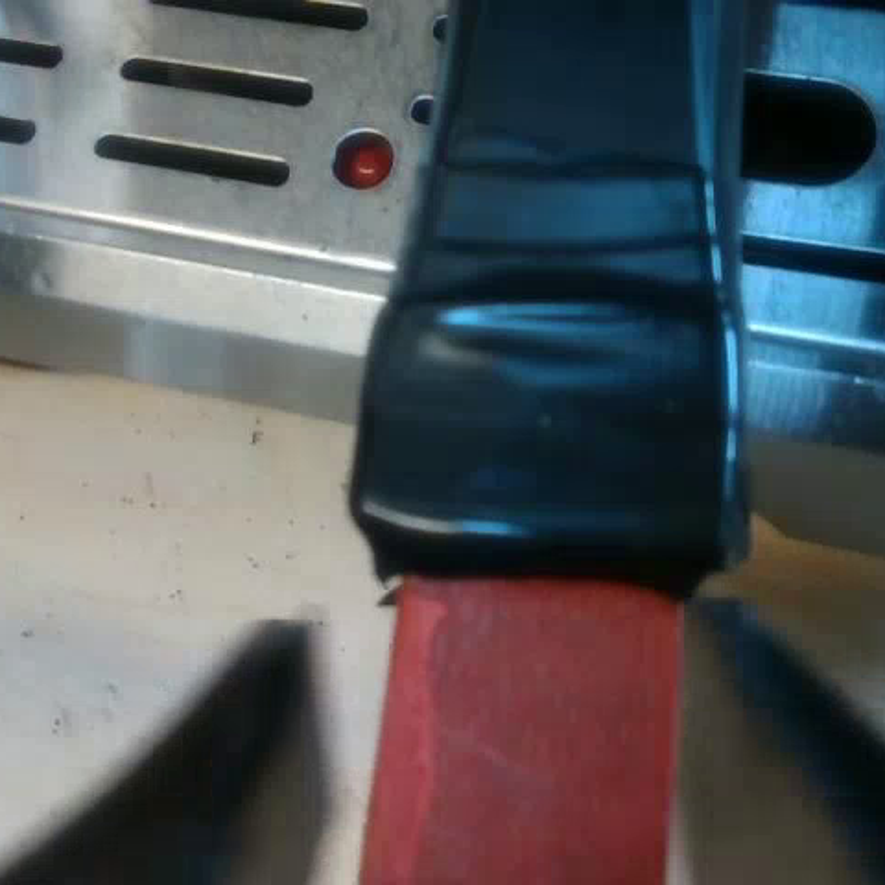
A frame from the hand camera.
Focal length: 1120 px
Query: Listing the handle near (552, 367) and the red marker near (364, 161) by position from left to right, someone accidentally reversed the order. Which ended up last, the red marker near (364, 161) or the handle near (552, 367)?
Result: the red marker
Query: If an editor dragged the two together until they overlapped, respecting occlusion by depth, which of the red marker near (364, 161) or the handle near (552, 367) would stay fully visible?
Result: the handle
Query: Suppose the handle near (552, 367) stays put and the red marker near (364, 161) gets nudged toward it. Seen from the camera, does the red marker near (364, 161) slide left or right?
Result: right
